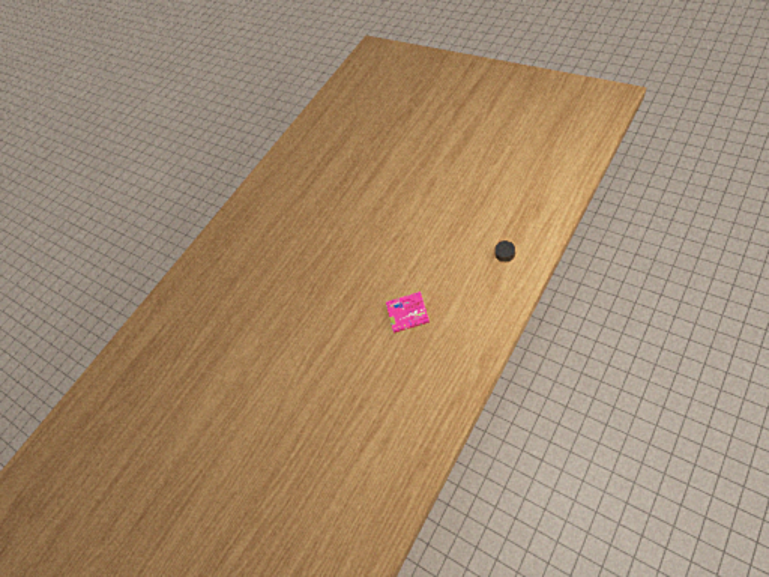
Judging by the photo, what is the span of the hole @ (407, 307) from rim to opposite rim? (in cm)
3

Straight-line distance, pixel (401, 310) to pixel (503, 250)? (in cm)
21

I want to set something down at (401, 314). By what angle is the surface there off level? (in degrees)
6

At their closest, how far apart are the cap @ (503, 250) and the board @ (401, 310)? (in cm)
15

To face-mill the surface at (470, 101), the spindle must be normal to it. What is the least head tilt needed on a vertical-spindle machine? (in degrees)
0

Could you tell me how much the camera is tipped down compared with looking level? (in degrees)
56

